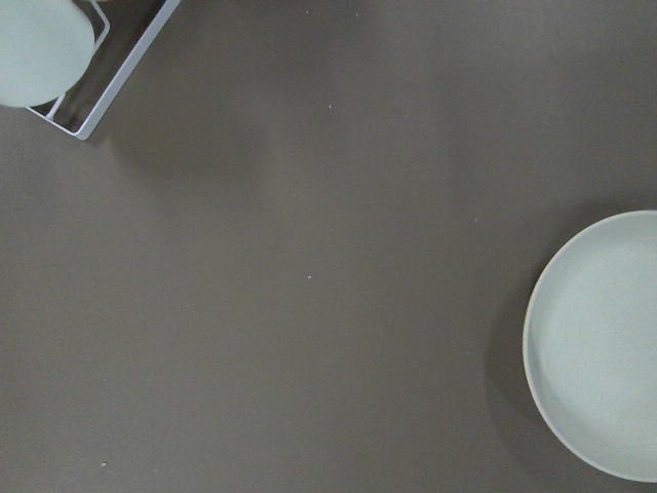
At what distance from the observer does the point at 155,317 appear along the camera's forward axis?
34.6 cm

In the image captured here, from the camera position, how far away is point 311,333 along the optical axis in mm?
352

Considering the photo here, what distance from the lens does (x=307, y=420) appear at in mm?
350

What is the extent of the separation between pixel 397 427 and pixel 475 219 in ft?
0.54

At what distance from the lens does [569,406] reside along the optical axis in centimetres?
35.7

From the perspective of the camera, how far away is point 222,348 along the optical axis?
348 mm

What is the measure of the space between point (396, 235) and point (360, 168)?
0.06 metres

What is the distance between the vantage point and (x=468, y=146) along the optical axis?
1.184 feet

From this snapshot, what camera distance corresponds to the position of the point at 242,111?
13.88 inches

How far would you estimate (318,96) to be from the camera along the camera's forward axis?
1.167ft

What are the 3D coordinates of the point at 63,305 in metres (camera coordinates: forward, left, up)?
(0.343, 0.191, -0.040)

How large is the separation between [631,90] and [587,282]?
0.504 ft

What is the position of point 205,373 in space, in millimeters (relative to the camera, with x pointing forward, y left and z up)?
(347, 90, -90)

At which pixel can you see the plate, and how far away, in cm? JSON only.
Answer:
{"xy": [605, 344], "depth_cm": 36.1}

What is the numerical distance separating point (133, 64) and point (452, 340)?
310 mm
